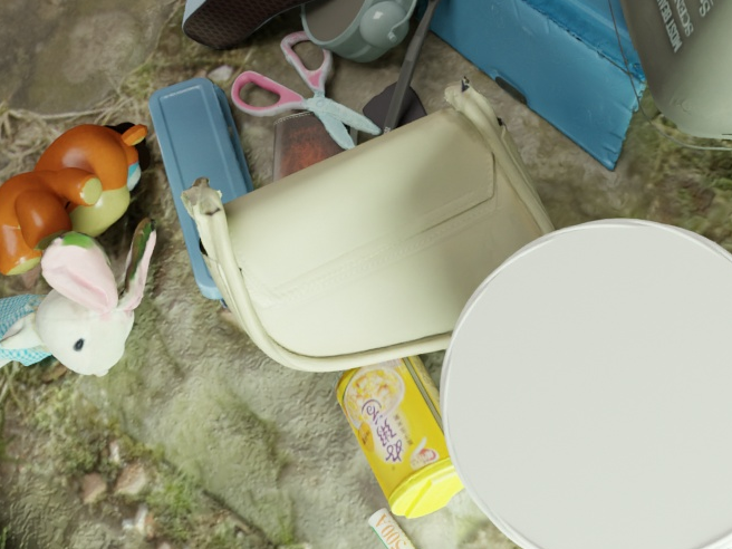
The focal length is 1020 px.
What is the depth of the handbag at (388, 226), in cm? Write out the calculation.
Opposite edges: (223, 301), (535, 188)
Real size ≈ 22.5 cm
Apparent size = √((535 - 223)² + (301 - 188)²) = 332 px
Distance = focal length × real size / apparent size = 1020 × 22.5 / 332 = 69.1 cm
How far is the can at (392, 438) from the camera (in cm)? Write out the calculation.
Opposite edges: (368, 365), (438, 510)
Real size ≈ 11.2 cm
Apparent size = √((438 - 368)² + (510 - 365)²) = 161 px
Distance = focal length × real size / apparent size = 1020 × 11.2 / 161 = 71.0 cm
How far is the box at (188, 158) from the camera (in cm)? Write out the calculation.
Opposite edges: (162, 88), (220, 300)
Real size ≈ 18.7 cm
Apparent size = √((220 - 162)² + (300 - 88)²) = 220 px
Distance = focal length × real size / apparent size = 1020 × 18.7 / 220 = 86.7 cm
